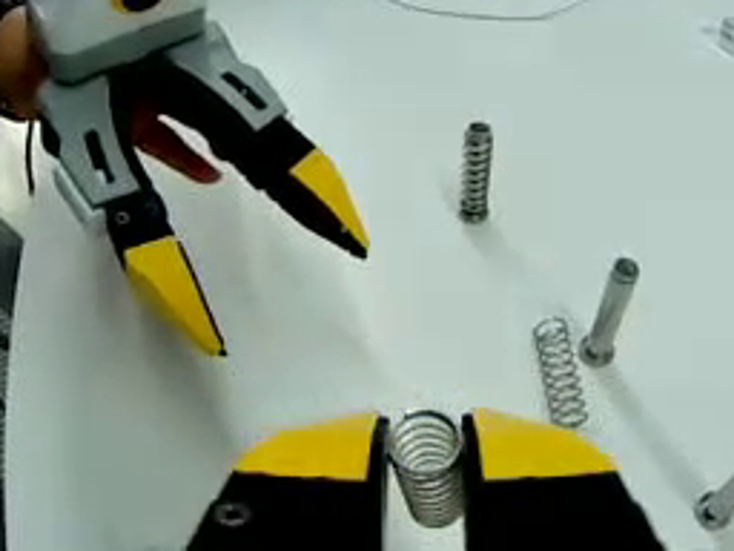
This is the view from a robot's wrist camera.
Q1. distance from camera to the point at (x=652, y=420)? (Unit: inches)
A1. 9.3 inches

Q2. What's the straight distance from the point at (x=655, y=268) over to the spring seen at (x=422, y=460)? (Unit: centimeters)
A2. 22.0 centimeters

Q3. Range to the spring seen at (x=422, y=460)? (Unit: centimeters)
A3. 12.8 centimeters

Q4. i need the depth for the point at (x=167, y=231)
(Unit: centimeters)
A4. 22.0 centimeters

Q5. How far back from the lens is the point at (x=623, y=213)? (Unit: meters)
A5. 0.323 meters

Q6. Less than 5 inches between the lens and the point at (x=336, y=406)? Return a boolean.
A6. false

